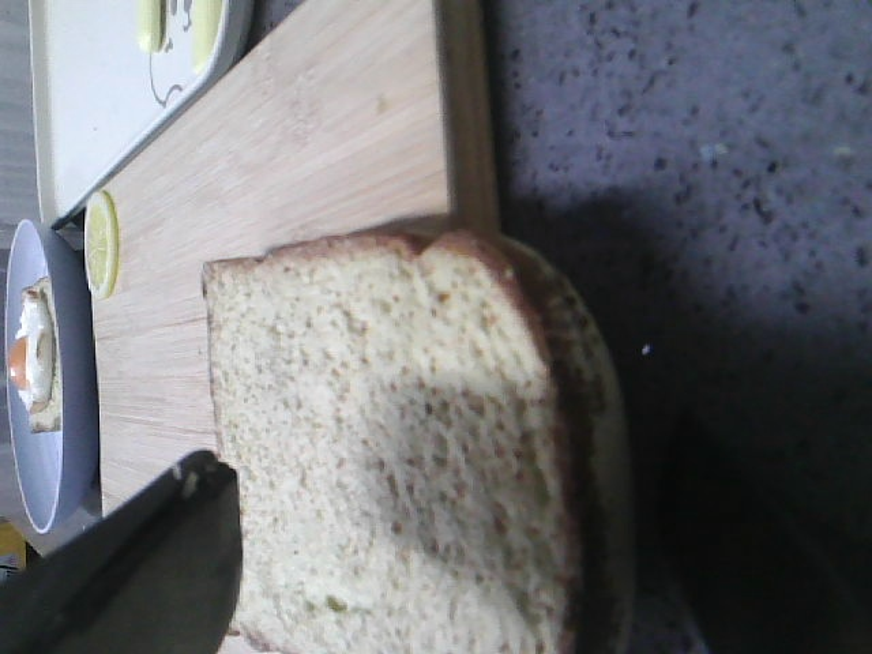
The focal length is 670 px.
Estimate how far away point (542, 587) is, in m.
0.11
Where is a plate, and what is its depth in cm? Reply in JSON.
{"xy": [64, 453], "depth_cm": 42.0}
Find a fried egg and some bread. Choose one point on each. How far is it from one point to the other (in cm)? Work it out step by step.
Fried egg: pixel (32, 357), depth ≈ 45.4 cm
Bread: pixel (398, 421), depth ≈ 13.8 cm
Offset in the image plane ≈ 26.2 cm
Depth offset = 45.4 − 13.8 = 31.6 cm
Total distance = √(offset in the image plane² + depth offset²) = √(26.2² + 31.6²) = 41.0 cm
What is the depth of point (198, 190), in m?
0.27
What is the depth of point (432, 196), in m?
0.16
